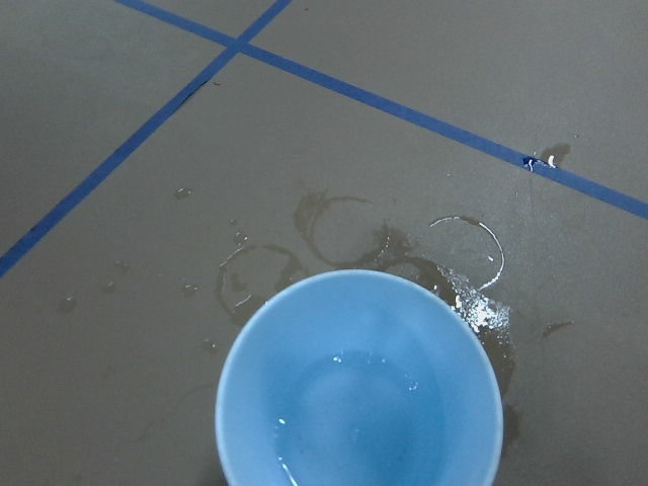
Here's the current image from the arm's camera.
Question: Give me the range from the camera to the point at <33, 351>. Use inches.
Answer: around 8.8 inches

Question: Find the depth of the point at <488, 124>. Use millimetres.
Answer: around 283 millimetres

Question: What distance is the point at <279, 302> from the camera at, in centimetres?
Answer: around 14.4 centimetres

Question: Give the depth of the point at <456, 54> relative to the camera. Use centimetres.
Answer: around 31.3 centimetres

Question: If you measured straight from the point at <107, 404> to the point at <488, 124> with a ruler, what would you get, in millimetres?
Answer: around 255 millimetres

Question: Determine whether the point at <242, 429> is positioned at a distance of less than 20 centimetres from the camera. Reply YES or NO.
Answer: YES

